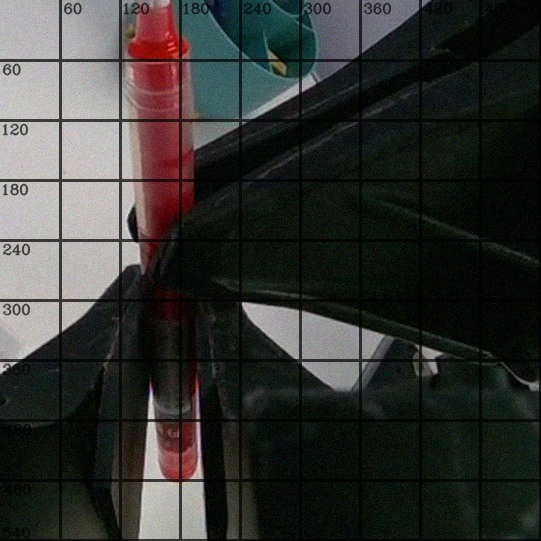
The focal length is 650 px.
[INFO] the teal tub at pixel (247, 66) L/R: Right
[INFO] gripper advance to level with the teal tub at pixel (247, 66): 12.3 inches
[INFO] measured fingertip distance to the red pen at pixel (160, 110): 2.6 inches
